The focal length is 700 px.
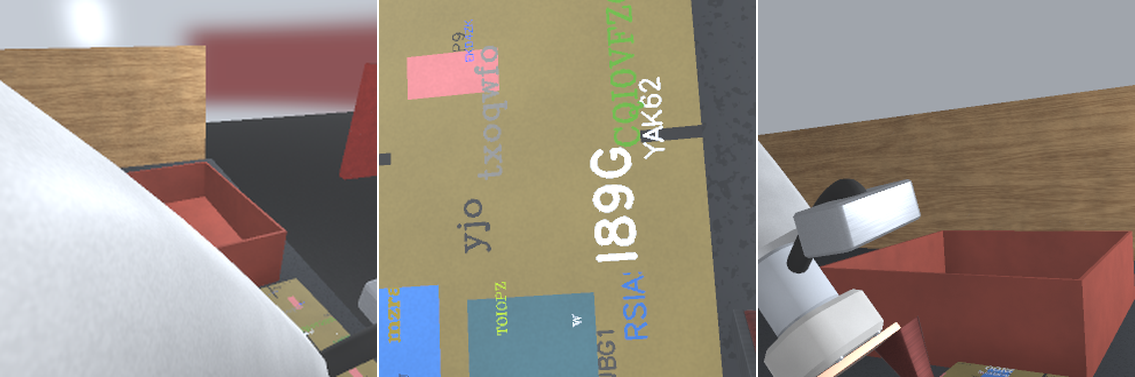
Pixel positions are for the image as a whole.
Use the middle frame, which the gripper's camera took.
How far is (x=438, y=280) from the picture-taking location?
14.3cm

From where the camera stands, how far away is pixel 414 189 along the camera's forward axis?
0.147 meters

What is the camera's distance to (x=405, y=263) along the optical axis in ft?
0.474

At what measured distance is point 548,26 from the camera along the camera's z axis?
0.147 m

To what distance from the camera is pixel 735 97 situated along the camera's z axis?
5.95 inches

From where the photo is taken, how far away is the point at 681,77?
14.1cm

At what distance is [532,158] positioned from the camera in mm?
143

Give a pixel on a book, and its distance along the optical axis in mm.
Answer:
[423,201], 146 mm

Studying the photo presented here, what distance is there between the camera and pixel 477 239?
0.468ft
